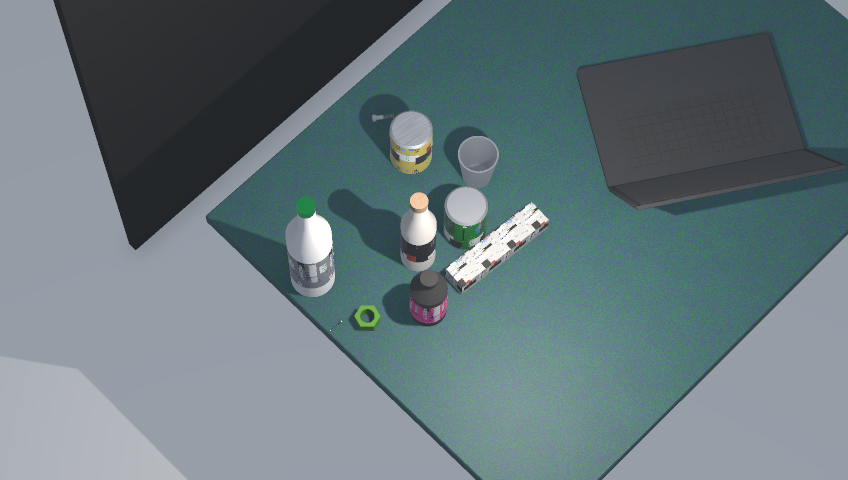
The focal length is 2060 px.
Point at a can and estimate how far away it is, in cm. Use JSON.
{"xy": [411, 142], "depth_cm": 352.1}
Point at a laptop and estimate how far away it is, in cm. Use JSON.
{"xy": [696, 123], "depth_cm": 364.9}
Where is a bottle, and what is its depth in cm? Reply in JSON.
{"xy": [418, 234], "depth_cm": 341.0}
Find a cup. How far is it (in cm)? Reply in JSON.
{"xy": [477, 160], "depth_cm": 361.5}
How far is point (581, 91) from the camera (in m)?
3.68
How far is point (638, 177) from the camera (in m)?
3.61
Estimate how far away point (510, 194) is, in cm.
360.6
